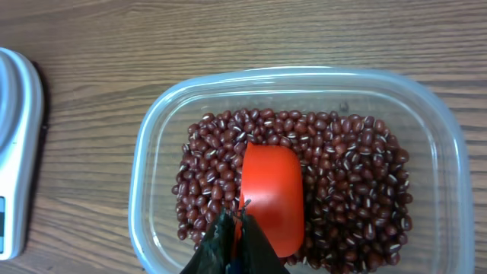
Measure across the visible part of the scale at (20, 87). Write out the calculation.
True size ≈ 20.4 cm
Edges: (21, 55), (21, 250)
Apparent size = 250 - 55 = 195 px
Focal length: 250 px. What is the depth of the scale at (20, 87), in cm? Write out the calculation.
Depth = focal length × true size / apparent size = 250 × 20.4 / 195 = 26.2 cm
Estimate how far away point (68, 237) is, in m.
0.24
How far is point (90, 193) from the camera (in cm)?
23.8
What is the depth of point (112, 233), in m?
0.22
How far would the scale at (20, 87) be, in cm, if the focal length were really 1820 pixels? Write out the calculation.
Depth = focal length × true size / apparent size = 1820 × 20.4 / 195 = 190.4 cm
